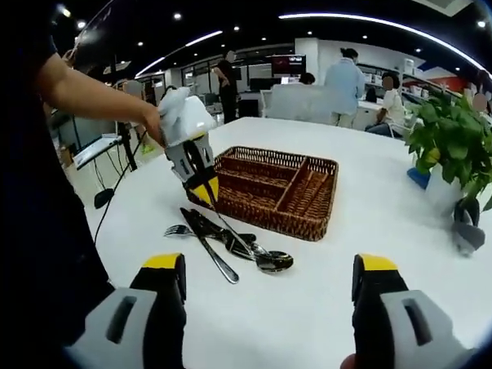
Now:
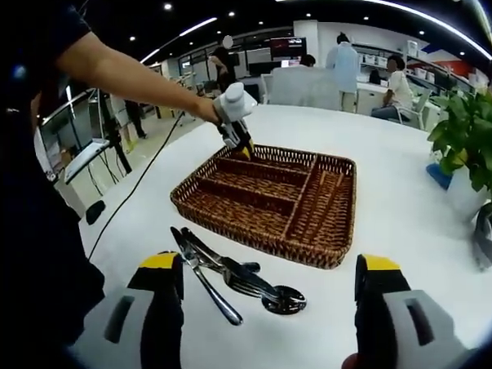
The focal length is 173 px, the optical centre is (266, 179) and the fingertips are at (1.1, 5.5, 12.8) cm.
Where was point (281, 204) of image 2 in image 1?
[274, 192]
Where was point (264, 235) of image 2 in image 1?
[260, 208]
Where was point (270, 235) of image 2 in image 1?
[265, 208]
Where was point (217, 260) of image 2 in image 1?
[220, 231]
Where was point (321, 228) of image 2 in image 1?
[307, 211]
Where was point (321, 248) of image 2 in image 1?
[305, 218]
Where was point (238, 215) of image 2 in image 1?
[239, 200]
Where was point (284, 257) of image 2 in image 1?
[276, 230]
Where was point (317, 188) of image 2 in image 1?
[305, 183]
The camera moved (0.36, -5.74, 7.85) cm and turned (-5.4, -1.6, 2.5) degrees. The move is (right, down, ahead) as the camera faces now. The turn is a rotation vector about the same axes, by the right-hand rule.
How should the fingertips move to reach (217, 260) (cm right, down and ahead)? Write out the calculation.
In image 1: (220, 231)
Lens distortion: too large to triangulate
Depth by eye ≈ 25.4 cm
Right of the camera ≈ -8.2 cm
Down from the camera ≈ 13.4 cm
From the fingertips = (right, down, depth) - fingertips = (-8.2, 13.4, 25.4) - (1.1, 5.5, 12.8) = (-9.3, 7.9, 12.6) cm
Is that point where the fingertips would close? no
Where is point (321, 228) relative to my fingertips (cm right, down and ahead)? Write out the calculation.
In image 1: (307, 211)
Lens distortion: too large to triangulate
Depth by eye ≈ 29.0 cm
Right of the camera ≈ 9.9 cm
Down from the camera ≈ 8.9 cm
From the fingertips = (right, down, depth) - fingertips = (9.9, 8.9, 29.0) - (1.1, 5.5, 12.8) = (8.8, 3.4, 16.2) cm
Is that point where the fingertips would close? no
